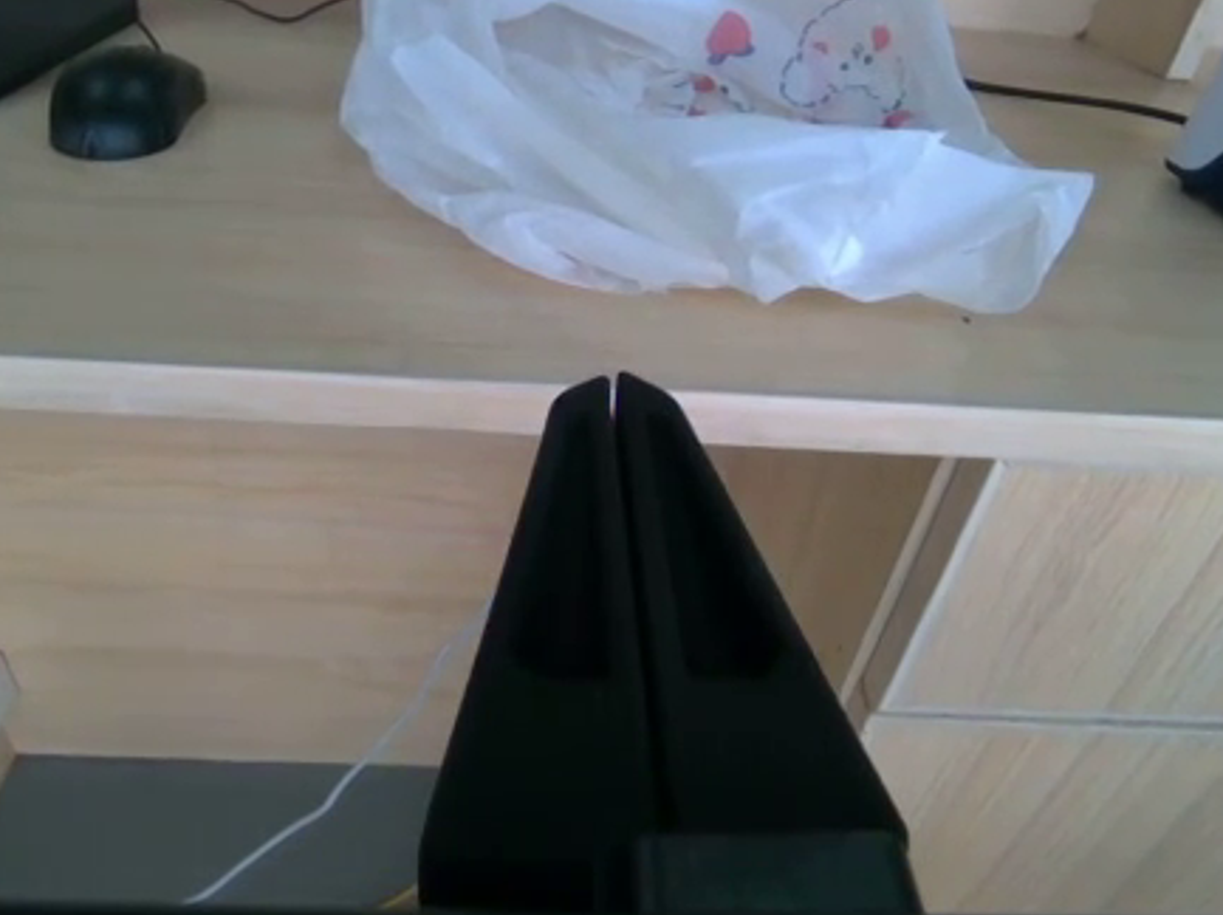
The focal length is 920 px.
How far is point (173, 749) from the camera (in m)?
1.146
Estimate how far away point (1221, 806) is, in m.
0.392
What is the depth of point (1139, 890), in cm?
42.9
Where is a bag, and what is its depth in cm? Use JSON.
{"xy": [732, 46], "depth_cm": 47.0}
